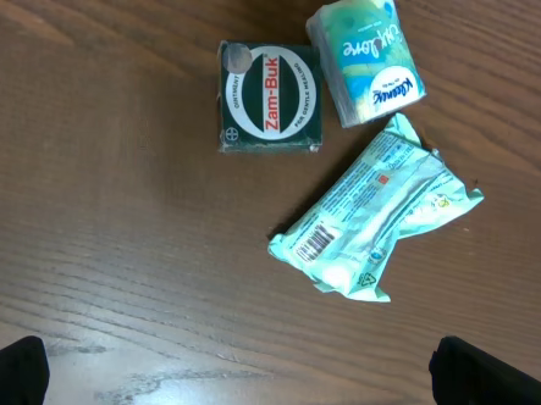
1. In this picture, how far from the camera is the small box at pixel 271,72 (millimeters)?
I'd say 238 mm.
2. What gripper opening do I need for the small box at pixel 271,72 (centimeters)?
About 6.2 cm across.
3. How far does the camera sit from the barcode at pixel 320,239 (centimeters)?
The depth is 24.4 cm.
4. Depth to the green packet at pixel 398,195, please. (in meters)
Somewhere near 0.241 m.
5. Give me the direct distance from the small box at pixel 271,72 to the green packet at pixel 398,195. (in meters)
Approximately 0.107 m.
